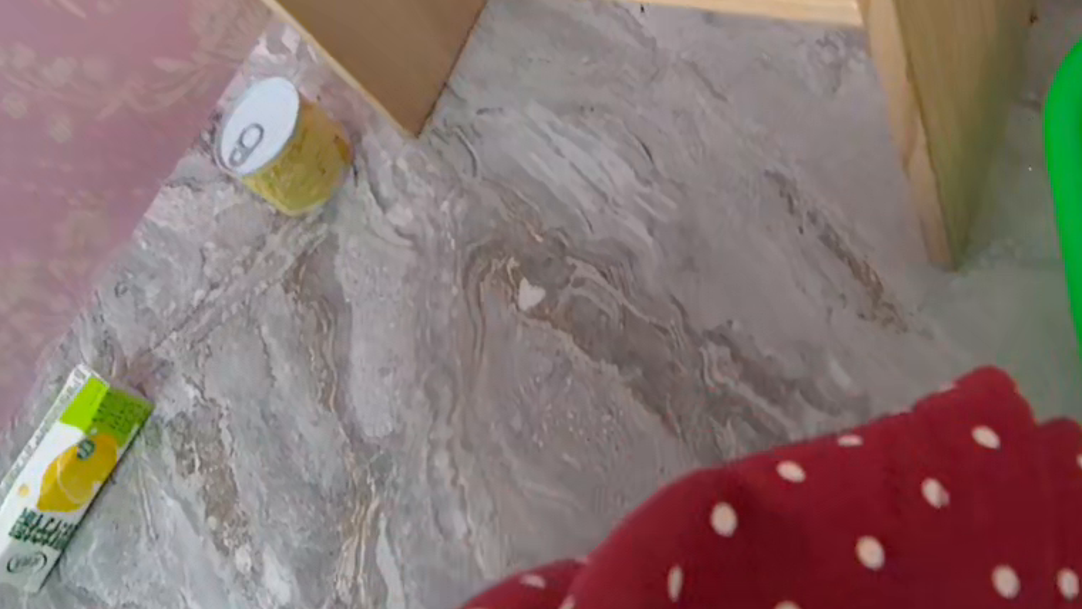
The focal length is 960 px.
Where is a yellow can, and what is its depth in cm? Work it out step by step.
Pixel: (278, 143)
Edges: (233, 107), (335, 187)
Apparent size = √((335 − 233)² + (187 − 107)²) = 130 px
Actual size ≈ 9.2 cm
Distance from the camera = focal length × actual size / apparent size = 960 × 9.2 / 130 = 67.9 cm
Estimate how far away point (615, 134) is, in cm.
63.4
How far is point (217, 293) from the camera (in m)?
0.717
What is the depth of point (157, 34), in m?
0.825
